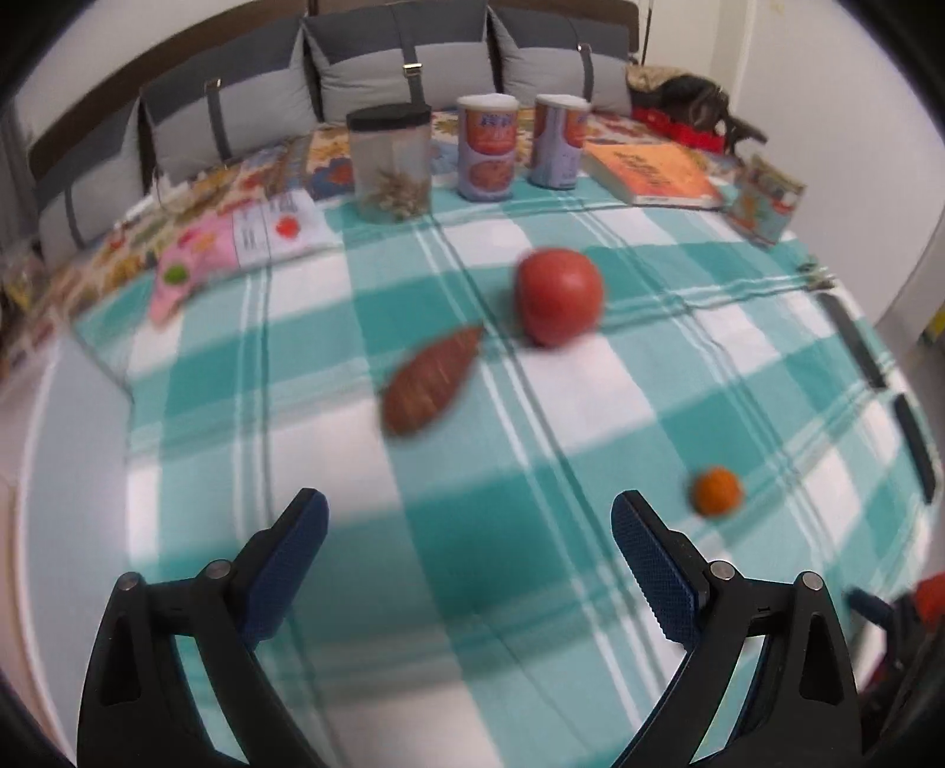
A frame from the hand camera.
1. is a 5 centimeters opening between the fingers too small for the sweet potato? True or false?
False.
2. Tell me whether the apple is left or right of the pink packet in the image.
Right.
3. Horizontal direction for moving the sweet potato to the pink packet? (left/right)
Left.
